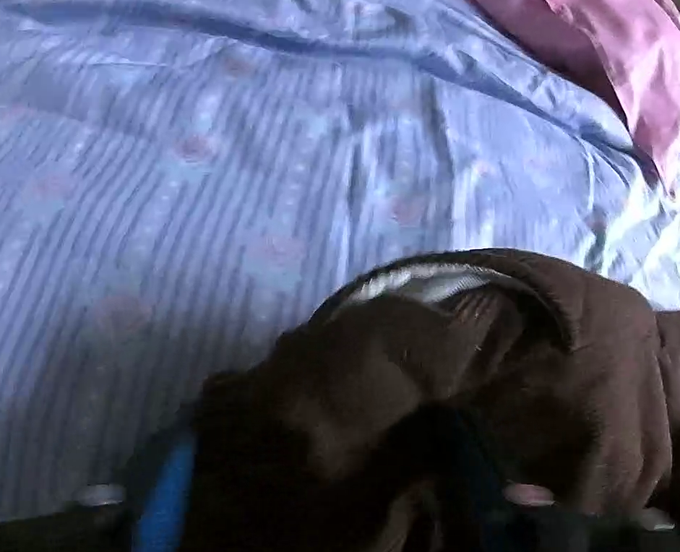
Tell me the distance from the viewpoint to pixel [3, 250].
approx. 13.7 cm
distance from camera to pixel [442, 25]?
approx. 30.7 cm
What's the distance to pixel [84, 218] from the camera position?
approx. 15.6 cm
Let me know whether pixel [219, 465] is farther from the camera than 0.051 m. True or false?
true
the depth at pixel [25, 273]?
approx. 13.7 cm
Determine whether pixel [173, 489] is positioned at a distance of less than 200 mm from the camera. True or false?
true
